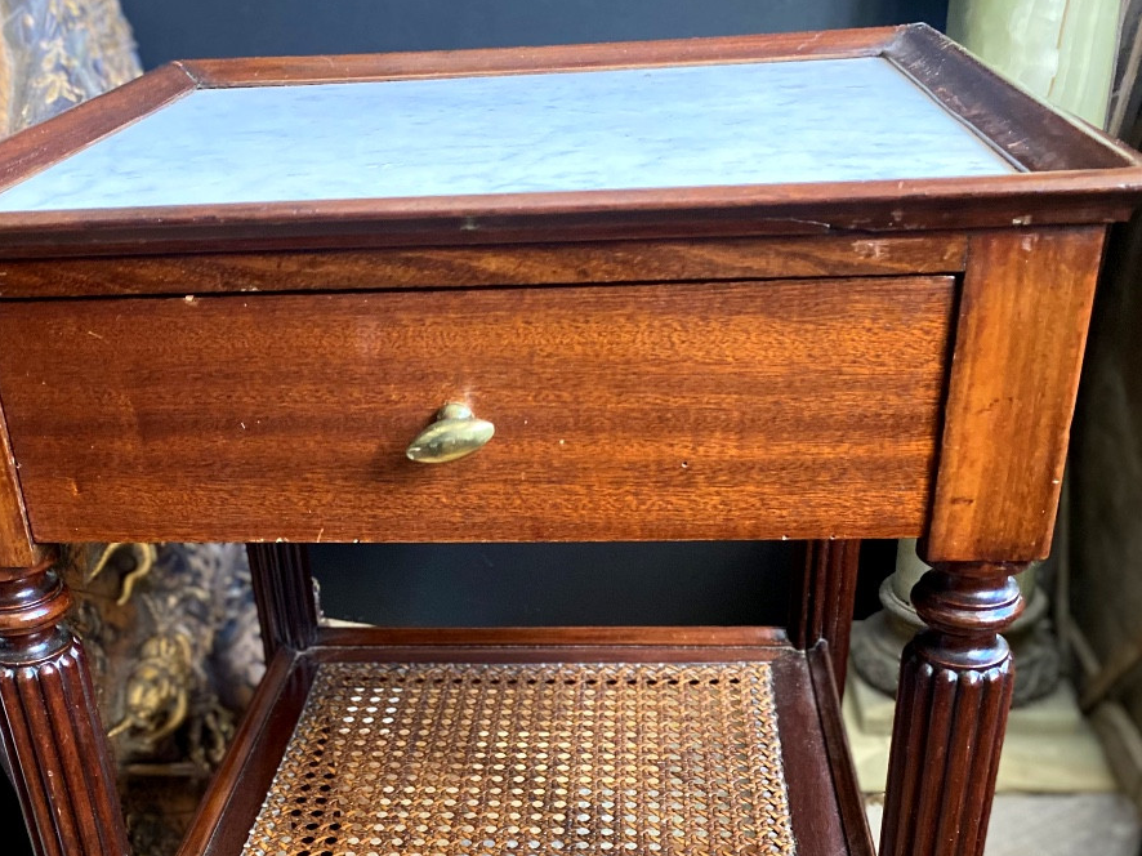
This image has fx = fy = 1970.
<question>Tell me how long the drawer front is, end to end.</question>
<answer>Somewhere around 39.0 cm.</answer>
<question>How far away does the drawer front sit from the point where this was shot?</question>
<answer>Close to 81.7 cm.</answer>
